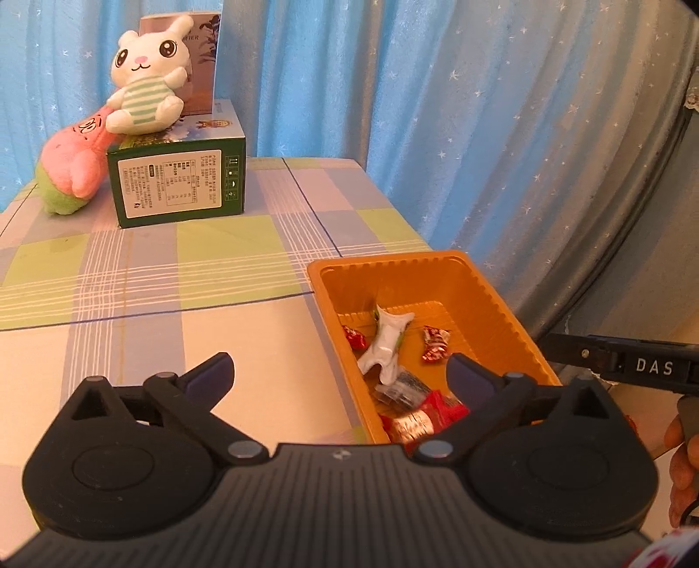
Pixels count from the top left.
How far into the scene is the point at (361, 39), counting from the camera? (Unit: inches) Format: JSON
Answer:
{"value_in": 21.4}
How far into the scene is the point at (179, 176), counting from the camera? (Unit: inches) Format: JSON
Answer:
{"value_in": 16.0}
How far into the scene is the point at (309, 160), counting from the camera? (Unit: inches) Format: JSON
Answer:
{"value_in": 27.2}
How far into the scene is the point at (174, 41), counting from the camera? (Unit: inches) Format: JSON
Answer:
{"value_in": 12.8}
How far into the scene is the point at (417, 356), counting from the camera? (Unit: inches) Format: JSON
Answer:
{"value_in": 14.1}
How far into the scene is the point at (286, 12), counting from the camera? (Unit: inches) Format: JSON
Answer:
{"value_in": 20.4}
